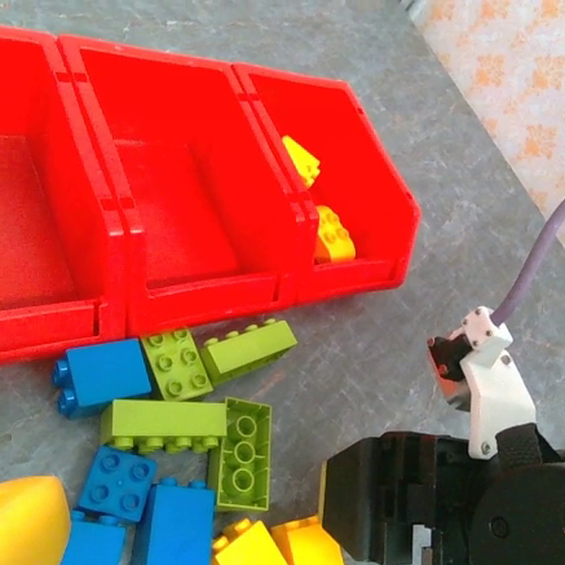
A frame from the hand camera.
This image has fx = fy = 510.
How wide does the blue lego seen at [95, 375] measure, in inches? 1.3 inches
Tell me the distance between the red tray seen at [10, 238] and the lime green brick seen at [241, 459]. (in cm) 19.3 centimetres
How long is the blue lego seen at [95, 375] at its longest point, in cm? 4.6 centimetres
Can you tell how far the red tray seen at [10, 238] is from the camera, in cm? 30.5 centimetres
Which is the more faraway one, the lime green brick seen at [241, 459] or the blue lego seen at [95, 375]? The lime green brick
